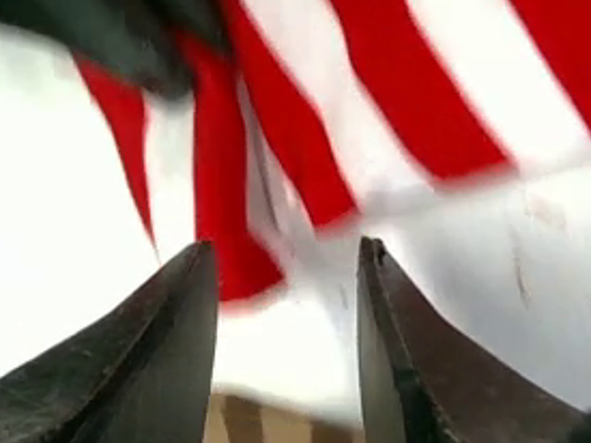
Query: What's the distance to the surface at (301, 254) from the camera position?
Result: ~20.5cm
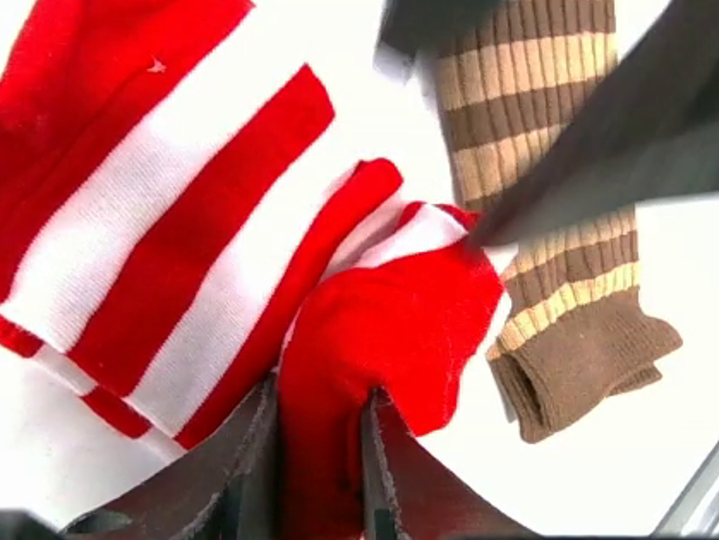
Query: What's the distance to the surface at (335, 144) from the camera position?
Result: ~15.4cm
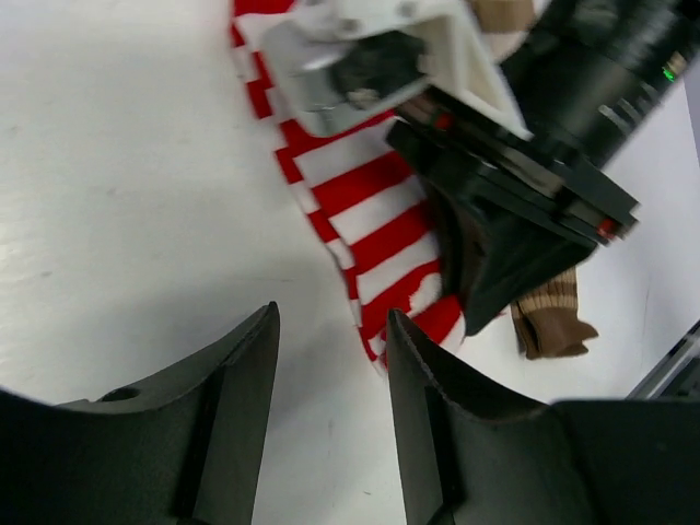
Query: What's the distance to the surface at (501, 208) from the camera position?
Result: ~15.3cm
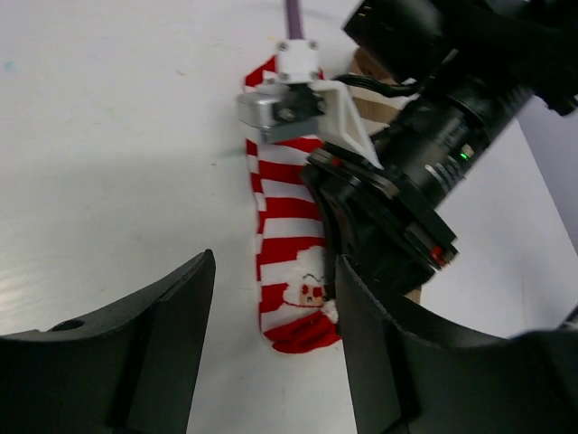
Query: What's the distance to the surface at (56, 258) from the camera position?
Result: ~18.6cm
